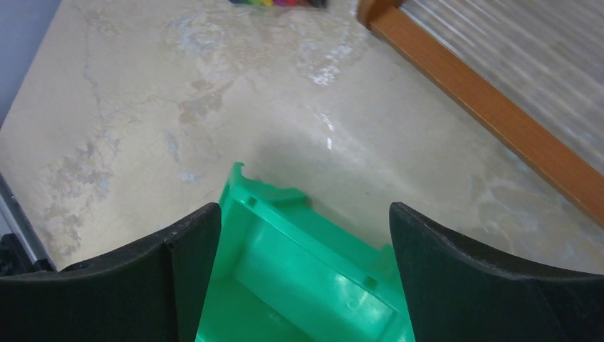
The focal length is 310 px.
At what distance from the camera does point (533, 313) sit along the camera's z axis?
0.056 meters

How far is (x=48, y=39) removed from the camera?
1.389 ft

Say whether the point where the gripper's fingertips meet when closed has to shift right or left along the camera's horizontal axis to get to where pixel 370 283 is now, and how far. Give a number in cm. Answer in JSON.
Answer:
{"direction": "right", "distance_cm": 3.7}

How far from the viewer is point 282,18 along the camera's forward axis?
28.3 cm

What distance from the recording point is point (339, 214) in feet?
0.858

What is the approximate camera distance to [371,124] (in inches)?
9.91

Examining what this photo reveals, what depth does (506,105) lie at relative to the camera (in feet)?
0.644

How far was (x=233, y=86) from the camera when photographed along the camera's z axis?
0.303 metres

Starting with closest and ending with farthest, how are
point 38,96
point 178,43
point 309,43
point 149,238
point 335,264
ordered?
1. point 149,238
2. point 335,264
3. point 309,43
4. point 178,43
5. point 38,96

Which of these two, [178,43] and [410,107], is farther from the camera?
[178,43]

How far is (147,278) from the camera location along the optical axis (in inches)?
3.20

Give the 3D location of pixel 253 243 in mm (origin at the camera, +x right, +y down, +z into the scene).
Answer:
(-51, 63, 293)

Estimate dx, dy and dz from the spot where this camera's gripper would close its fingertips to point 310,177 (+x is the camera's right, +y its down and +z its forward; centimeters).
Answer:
(0.4, -1.4, 12.3)

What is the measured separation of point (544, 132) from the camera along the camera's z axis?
0.189m

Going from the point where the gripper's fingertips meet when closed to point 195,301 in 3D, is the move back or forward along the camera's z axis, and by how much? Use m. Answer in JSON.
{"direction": "back", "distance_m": 0.034}

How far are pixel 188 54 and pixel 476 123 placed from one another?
0.933ft

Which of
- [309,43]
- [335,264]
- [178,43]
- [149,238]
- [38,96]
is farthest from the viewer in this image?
[38,96]

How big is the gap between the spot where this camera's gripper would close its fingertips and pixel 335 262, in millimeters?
49

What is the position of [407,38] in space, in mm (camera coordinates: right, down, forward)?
(71, -97, 217)

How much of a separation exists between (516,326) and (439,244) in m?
0.034

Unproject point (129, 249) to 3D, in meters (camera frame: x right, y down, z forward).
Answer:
(-0.052, 0.021, 0.089)

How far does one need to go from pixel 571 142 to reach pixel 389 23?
146 millimetres

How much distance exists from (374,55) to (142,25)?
0.275 metres

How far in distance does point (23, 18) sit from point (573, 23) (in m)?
0.638

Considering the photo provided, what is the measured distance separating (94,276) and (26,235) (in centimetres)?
52.9

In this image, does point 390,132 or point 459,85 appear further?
point 390,132
